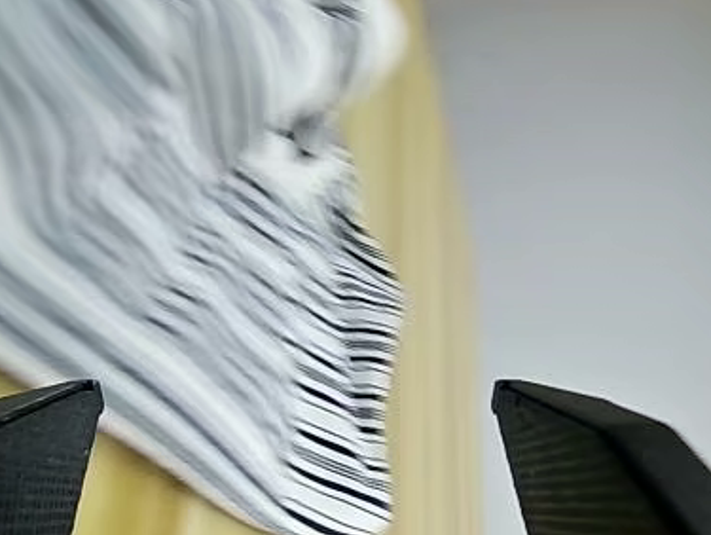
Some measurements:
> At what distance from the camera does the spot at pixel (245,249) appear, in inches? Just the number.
8.9
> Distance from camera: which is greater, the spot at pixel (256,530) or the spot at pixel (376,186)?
spot at pixel (376,186)
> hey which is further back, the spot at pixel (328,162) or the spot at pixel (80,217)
spot at pixel (328,162)
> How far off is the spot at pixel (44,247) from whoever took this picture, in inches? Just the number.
5.2
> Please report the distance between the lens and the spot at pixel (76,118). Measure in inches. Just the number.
5.8
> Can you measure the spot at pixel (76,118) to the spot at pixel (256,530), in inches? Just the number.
6.0
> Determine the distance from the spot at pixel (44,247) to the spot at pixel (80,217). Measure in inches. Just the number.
0.6
